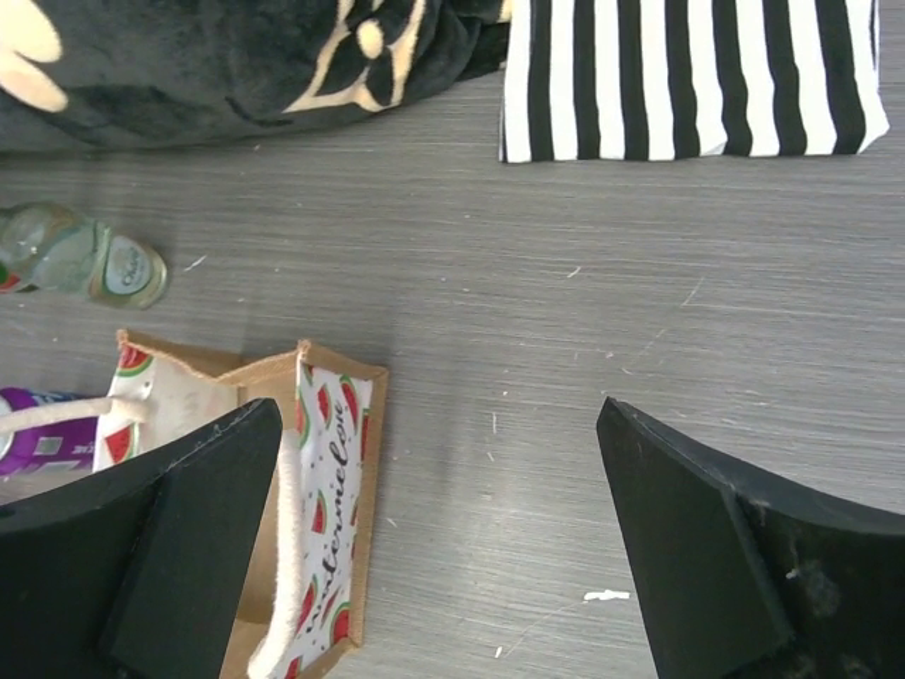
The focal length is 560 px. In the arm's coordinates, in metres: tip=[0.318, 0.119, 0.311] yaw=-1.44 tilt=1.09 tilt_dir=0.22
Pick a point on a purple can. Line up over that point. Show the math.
Purple can: at (54, 446)
Spot straight below the gripper: (509, 446)
Error right in the image ≈ -0.337 m
Error up in the image ≈ -0.001 m
Image right, in the arm's axes = (cos(yaw), sin(yaw)) = (cos(-1.44), sin(-1.44)) = (0.130, -0.991)
Image up, in the arm's axes = (-sin(yaw), cos(yaw)) = (0.991, 0.130)
Move = error right × image right + error up × image up = -0.337 × (0.130, -0.991) + (-0.001) × (0.991, 0.130) = (-0.045, 0.334) m
Goal = tip + move = (0.318, 0.119) + (-0.045, 0.334) = (0.273, 0.453) m
Length of the move = √((-0.045)² + 0.334²) = 0.337 m
Already lined up (within 0.02 m)? 0.337 ≥ 0.02, so no
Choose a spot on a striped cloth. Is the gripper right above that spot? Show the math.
Striped cloth: at (611, 78)
Spot straight below the gripper: (509, 446)
Error right in the image ≈ 0.094 m
Error up in the image ≈ 0.298 m
Image right, in the arm's axes = (cos(yaw), sin(yaw)) = (cos(-1.44), sin(-1.44)) = (0.130, -0.991)
Image up, in the arm's axes = (-sin(yaw), cos(yaw)) = (0.991, 0.130)
Move = error right × image right + error up × image up = 0.094 × (0.130, -0.991) + 0.298 × (0.991, 0.130) = (0.308, -0.054) m
Goal = tip + move = (0.318, 0.119) + (0.308, -0.054) = (0.626, 0.065) m
Length of the move = √(0.308² + (-0.054)²) = 0.313 m
Lined up (within 0.02 m)? 0.313 ≥ 0.02, so no
